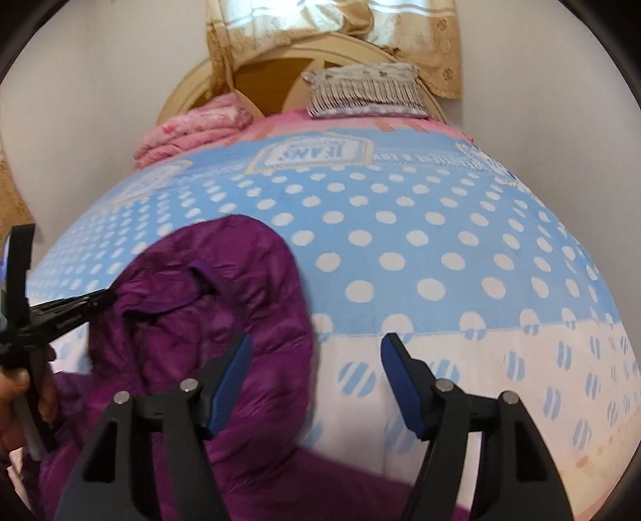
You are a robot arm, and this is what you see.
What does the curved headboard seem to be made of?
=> wood
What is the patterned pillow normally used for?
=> resting your head on
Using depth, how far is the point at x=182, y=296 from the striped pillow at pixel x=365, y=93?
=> Around 1126 millimetres.
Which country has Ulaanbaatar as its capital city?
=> Mongolia
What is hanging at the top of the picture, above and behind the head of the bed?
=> a curtain
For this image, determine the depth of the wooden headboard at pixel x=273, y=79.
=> Around 1021 millimetres.
